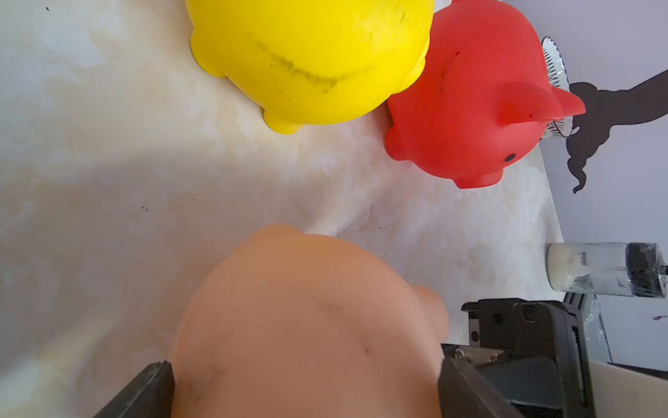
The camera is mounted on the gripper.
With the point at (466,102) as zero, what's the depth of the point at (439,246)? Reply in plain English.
From the camera, the point at (439,246) is more distant than the point at (466,102) by 10.4 cm.

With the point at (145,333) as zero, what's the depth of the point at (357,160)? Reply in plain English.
From the camera, the point at (357,160) is more distant than the point at (145,333) by 11.0 cm.

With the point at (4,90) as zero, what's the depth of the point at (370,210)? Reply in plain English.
From the camera, the point at (370,210) is more distant than the point at (4,90) by 14.2 cm.

